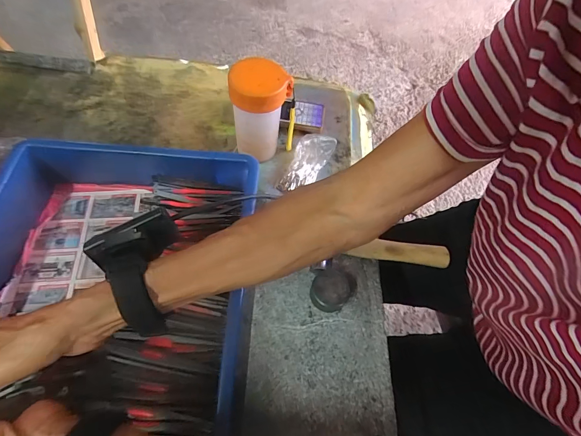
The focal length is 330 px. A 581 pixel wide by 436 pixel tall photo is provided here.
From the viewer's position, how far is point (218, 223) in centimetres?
39.0

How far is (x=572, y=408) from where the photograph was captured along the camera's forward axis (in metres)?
0.20

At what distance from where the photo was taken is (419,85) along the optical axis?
1472mm

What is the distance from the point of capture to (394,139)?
9.54 inches

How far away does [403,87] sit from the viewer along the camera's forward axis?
4.741ft

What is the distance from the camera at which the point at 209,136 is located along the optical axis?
509mm

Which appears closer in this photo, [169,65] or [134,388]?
[134,388]

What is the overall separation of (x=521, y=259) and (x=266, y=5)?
6.061ft

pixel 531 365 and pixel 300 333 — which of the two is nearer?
pixel 531 365

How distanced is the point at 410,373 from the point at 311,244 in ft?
1.02

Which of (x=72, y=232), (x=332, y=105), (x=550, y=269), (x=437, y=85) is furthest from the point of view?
(x=437, y=85)

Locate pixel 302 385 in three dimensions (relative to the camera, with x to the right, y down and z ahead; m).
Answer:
(0.011, 0.151, 0.295)

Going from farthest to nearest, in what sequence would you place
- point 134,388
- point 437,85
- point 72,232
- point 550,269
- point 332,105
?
point 437,85, point 332,105, point 72,232, point 134,388, point 550,269

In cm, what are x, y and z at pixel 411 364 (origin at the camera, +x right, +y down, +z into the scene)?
(17.0, 20.7, 46.1)

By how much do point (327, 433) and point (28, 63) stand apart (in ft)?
2.31

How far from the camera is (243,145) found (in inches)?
17.96

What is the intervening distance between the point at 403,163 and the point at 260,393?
228mm

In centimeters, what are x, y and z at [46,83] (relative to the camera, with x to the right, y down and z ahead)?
(-39.8, -21.9, 53.6)

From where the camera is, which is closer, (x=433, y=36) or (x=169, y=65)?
(x=169, y=65)

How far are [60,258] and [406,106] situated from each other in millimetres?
1368

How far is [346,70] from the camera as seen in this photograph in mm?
1468

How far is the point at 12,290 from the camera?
36.1cm

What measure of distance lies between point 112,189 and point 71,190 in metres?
0.05
